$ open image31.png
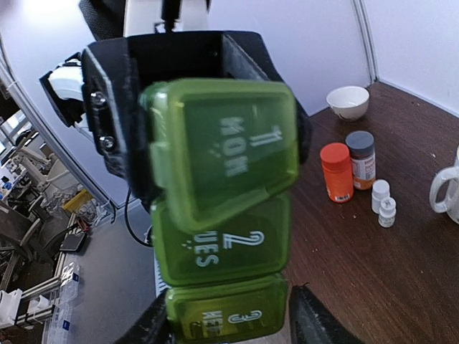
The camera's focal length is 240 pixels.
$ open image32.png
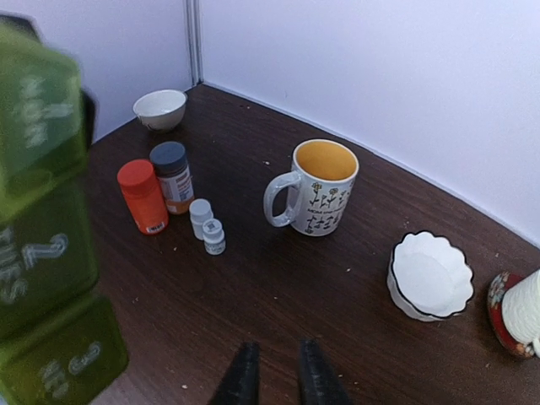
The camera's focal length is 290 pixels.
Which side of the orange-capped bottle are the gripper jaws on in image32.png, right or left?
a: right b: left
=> a: right
